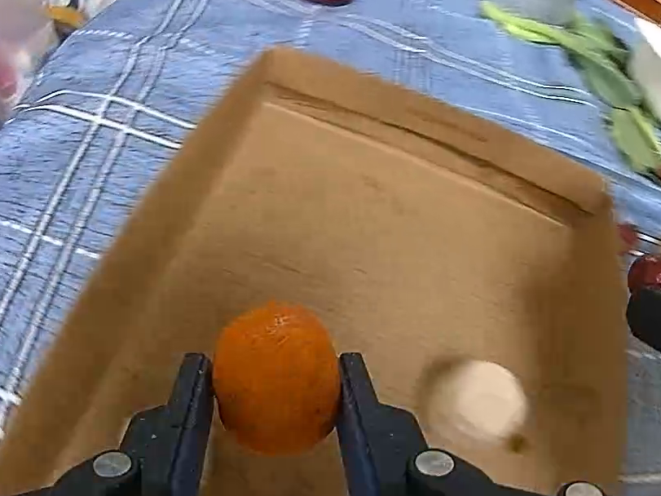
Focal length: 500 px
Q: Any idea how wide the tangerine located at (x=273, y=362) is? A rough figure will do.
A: 3 centimetres, roughly.
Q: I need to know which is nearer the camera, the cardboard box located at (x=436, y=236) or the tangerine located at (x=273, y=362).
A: The tangerine is closer.
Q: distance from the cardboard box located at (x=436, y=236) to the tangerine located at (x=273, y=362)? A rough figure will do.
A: About 16 centimetres.
